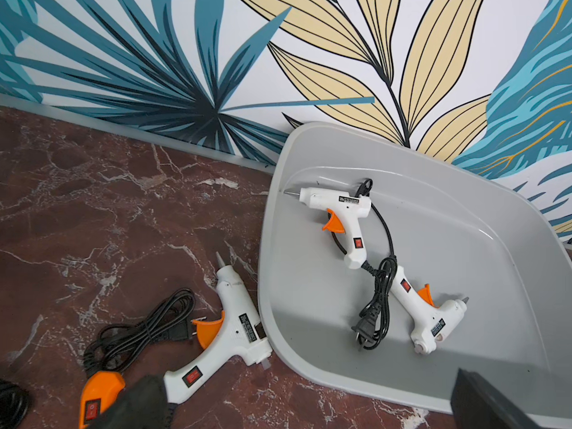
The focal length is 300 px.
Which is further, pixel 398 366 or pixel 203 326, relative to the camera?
pixel 398 366

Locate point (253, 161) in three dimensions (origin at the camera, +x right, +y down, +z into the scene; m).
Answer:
(-0.051, -0.082, 0.507)

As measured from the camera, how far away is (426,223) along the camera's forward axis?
506mm

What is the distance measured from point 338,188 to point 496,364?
12.87 inches

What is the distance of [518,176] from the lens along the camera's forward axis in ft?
1.66

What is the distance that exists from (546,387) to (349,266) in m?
0.32

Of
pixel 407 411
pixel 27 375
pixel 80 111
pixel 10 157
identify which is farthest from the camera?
pixel 80 111

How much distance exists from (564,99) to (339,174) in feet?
1.07

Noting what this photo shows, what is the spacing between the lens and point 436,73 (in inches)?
14.99

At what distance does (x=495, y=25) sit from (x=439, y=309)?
33.4cm

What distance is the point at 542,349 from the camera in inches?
16.71

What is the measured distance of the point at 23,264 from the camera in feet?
1.07

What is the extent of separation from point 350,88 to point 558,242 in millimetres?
399

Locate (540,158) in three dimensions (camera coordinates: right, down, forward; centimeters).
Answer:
(42.4, -8.8, 47.2)

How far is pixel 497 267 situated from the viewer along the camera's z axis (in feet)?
1.64

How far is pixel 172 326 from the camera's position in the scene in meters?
0.31

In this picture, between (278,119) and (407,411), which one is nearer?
(407,411)

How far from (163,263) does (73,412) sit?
0.467 ft

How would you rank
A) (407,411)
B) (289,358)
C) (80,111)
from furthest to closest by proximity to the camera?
(80,111)
(407,411)
(289,358)

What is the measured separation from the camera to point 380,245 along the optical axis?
1.497ft

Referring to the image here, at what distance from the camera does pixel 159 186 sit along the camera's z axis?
0.41 m

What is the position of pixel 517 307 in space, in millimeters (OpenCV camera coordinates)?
(375, 140, 464)

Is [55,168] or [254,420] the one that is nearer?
[254,420]
